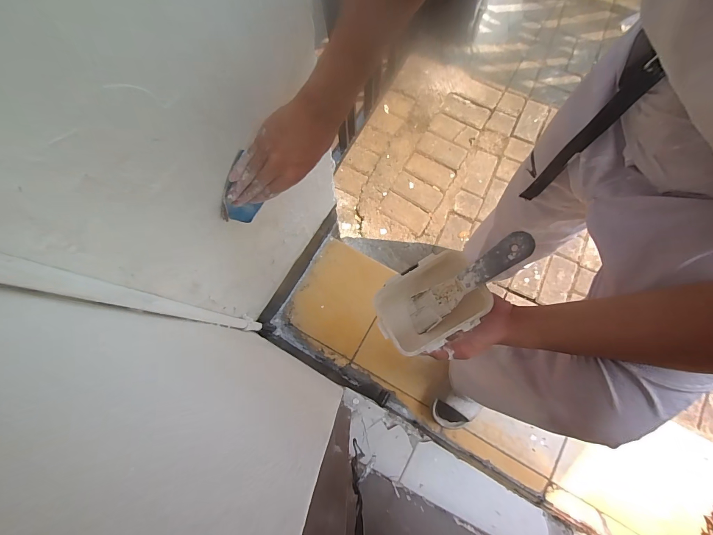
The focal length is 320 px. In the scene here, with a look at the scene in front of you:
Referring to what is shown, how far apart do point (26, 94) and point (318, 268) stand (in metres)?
0.795

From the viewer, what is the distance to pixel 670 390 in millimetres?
358

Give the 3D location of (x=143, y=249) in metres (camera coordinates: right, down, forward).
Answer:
(-0.235, -0.020, 0.357)

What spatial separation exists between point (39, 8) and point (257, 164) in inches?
9.13

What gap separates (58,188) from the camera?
0.245 metres

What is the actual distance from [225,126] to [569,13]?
1.837 metres

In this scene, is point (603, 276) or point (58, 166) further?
point (603, 276)

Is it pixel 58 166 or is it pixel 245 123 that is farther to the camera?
pixel 245 123

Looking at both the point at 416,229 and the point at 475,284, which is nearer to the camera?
the point at 475,284

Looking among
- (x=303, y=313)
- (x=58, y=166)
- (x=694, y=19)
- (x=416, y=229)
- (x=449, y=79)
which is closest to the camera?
(x=694, y=19)

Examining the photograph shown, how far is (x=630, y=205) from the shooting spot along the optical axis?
0.425 metres

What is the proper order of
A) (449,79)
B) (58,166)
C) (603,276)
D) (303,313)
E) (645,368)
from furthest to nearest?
1. (449,79)
2. (303,313)
3. (603,276)
4. (645,368)
5. (58,166)

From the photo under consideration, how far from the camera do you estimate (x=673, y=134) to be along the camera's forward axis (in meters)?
0.365

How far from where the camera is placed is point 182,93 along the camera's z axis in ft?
0.973

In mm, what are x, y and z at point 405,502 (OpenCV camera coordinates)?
(94, 450, 618)

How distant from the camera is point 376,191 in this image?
133.0 centimetres

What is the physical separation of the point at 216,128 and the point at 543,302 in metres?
1.217

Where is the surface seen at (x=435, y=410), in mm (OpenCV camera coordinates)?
(207, 375, 846)

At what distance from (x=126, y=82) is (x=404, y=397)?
0.865 m

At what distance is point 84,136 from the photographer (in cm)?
24.2

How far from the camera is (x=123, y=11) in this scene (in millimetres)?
218

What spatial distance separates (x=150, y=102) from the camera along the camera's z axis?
0.275 meters

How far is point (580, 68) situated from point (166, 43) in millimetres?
1719
